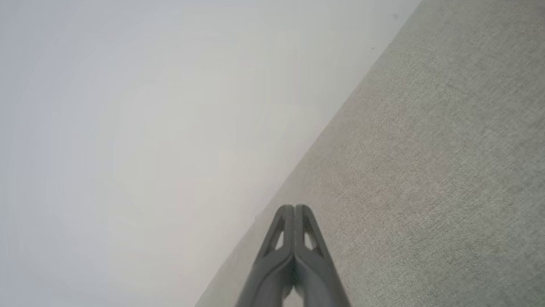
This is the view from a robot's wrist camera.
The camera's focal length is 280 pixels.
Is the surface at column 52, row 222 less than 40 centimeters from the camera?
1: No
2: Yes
1: No
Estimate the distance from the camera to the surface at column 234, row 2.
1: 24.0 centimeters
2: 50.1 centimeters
2: 50.1 centimeters
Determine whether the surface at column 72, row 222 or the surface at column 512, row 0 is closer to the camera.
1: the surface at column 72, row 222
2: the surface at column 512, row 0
2: the surface at column 512, row 0
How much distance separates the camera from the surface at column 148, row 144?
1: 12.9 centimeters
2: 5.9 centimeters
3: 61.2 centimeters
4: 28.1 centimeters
3: 61.2 centimeters
